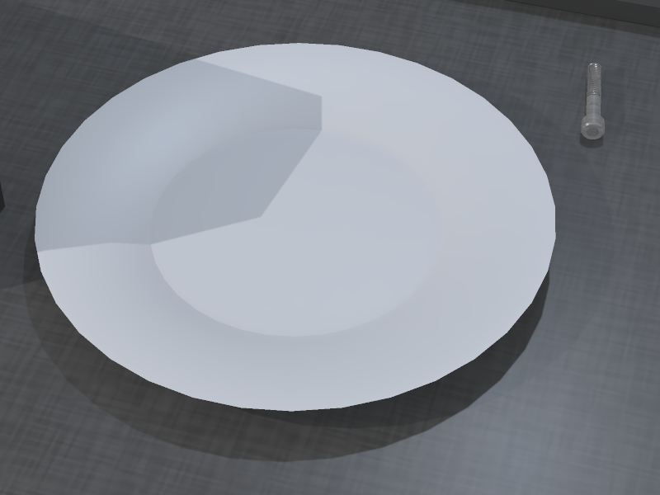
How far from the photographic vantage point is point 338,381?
0.555m

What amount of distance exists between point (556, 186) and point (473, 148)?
0.036 meters

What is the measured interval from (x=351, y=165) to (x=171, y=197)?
7.2 cm

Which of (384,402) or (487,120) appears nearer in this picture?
(384,402)

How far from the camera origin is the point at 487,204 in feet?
2.026

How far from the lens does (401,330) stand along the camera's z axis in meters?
0.575

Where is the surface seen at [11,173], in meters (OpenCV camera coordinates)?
(-0.126, -0.029, 0.645)

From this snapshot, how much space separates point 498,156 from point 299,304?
0.341ft

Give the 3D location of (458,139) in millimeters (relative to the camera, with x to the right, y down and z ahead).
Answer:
(50, -43, 642)

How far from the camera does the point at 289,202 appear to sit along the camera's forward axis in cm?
62.7

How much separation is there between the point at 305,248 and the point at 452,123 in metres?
0.085

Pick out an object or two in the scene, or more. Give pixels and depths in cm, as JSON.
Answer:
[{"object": "plate", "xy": [294, 227], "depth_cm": 61.8}]

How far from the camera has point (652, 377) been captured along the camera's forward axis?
1.877 feet

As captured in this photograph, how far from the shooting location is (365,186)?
2.078 ft

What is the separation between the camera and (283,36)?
0.704 m

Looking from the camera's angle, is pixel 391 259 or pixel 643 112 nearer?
pixel 391 259

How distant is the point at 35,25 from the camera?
710 mm

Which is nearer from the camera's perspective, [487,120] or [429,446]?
[429,446]
